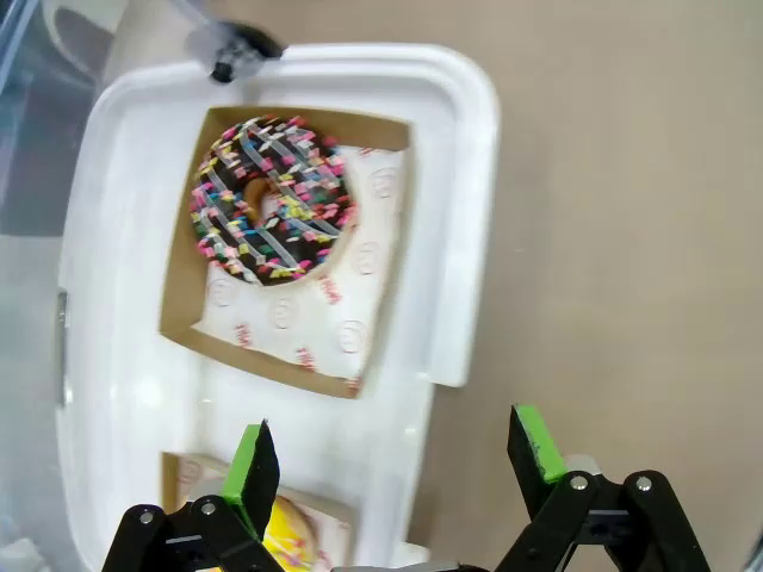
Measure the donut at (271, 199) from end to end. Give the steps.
Physical size ~ 8.7 cm
Endpoints: (223, 267), (318, 132)
Size in the image = sqrt((318 - 223)**2 + (267 - 132)**2) = 165 px
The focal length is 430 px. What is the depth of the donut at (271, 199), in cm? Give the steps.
Distance = focal length * physical size / size in the image = 430 * 8.7 / 165 = 22.7 cm
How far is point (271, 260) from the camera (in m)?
0.213
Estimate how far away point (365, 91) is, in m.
0.232
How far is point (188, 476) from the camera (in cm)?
23.9
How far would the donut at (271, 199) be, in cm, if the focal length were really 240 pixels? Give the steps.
Distance = focal length * physical size / size in the image = 240 * 8.7 / 165 = 12.7 cm
